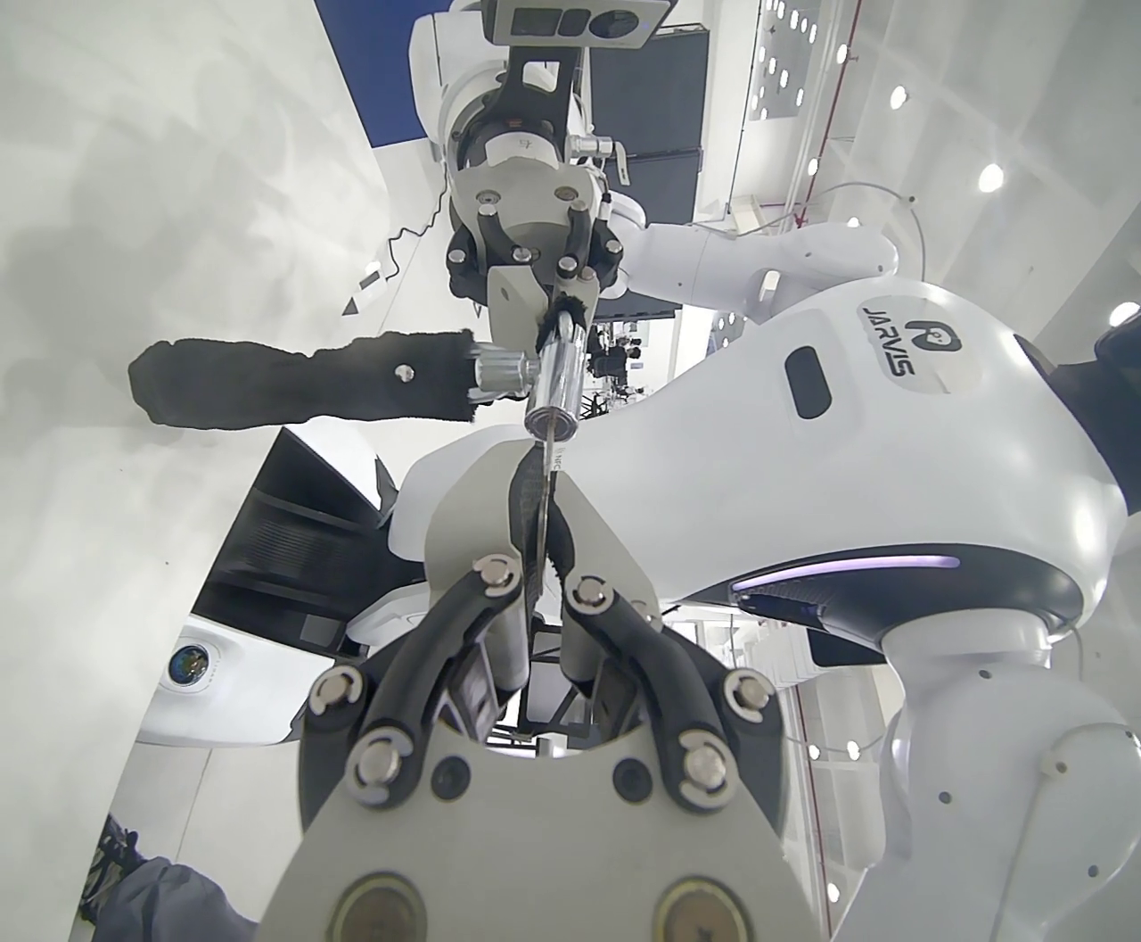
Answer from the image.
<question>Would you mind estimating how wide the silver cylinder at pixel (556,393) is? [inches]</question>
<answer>0.6in</answer>
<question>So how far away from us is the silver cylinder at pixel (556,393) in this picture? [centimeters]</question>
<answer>14.6cm</answer>
